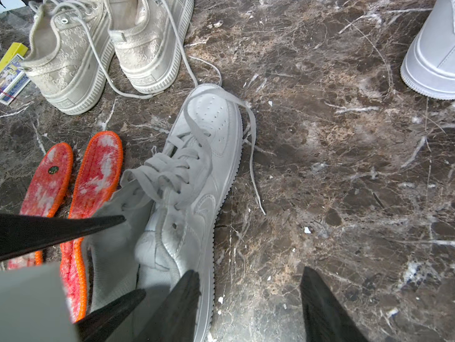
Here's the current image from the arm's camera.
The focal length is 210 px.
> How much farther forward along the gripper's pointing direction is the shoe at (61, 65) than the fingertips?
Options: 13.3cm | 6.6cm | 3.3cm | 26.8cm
26.8cm
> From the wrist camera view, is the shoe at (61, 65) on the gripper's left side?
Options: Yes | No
Yes
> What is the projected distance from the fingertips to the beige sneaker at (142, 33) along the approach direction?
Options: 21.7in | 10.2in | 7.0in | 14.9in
10.2in
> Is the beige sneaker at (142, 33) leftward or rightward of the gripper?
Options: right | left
left
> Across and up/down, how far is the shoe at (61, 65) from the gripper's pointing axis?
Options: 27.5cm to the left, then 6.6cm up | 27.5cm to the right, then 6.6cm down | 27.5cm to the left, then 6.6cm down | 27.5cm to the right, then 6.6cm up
27.5cm to the left, then 6.6cm up
